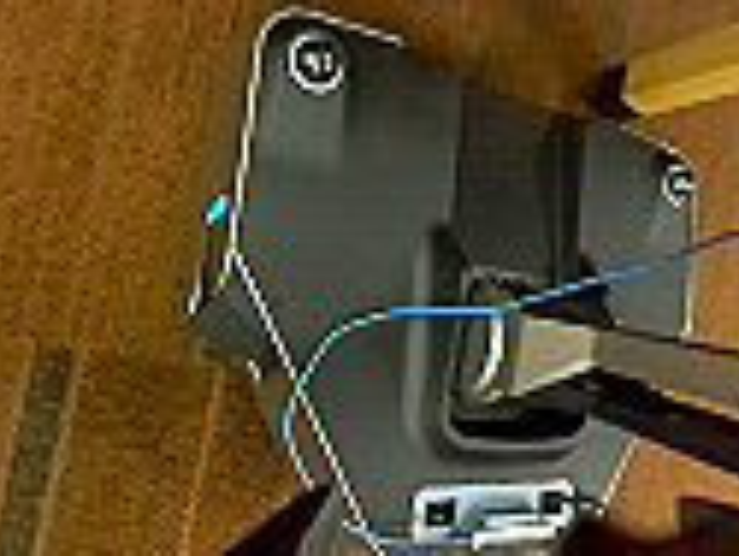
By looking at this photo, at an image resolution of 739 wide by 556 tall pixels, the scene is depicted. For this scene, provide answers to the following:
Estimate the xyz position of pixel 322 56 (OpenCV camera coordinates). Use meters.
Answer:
(-0.044, -0.212, 0.518)

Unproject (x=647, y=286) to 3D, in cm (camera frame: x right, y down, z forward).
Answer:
(38.4, 1.2, 71.2)

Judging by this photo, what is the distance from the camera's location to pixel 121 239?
29.17 inches

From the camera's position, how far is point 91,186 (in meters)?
0.726

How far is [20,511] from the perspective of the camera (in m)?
0.726

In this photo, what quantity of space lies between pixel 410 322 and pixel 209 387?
15.26 inches

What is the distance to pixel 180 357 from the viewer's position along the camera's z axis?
775mm

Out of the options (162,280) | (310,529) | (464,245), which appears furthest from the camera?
(162,280)

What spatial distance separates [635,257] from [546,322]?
331 mm

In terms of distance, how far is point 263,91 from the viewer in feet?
1.677

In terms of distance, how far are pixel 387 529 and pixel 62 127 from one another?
62.4 centimetres

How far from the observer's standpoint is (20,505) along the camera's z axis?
72.6 cm

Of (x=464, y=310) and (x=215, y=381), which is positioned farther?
(x=215, y=381)

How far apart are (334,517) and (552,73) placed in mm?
1036

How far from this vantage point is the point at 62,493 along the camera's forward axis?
74.0cm

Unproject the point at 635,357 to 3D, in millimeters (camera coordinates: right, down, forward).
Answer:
(198, 60, 385)

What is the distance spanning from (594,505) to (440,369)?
304 millimetres

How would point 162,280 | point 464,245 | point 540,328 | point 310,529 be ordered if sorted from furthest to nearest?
point 162,280 → point 464,245 → point 540,328 → point 310,529

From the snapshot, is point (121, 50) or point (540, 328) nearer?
point (540, 328)

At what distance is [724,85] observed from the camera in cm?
83.8

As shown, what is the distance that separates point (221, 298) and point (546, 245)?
405mm

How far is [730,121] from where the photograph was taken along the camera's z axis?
122.2 cm

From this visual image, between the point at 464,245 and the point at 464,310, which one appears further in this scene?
the point at 464,245
